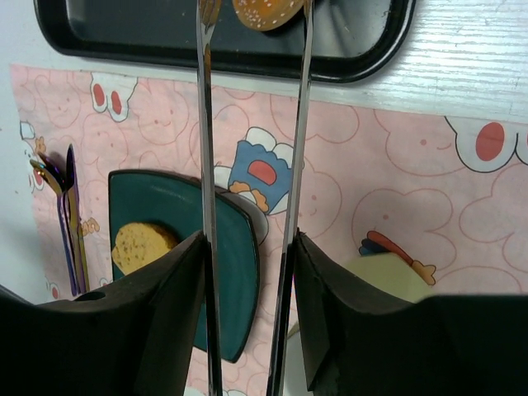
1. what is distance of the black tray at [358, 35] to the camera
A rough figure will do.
21 cm
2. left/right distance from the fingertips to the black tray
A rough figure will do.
right 7 cm
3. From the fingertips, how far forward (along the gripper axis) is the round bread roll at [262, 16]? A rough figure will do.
15 cm
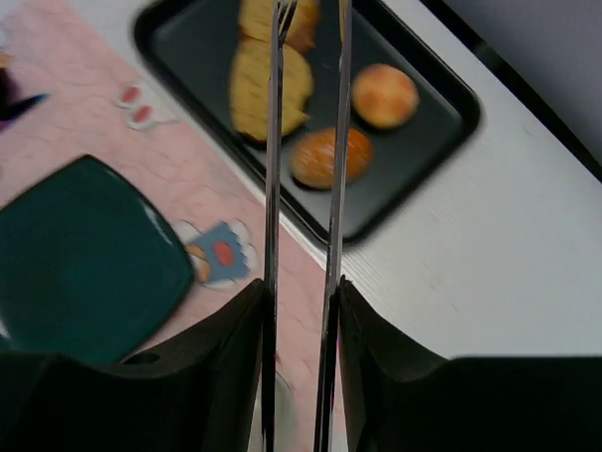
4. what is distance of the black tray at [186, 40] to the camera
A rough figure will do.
43 cm
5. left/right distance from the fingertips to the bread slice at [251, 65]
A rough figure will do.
left 7 cm
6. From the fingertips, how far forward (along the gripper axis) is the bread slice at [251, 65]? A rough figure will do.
32 cm
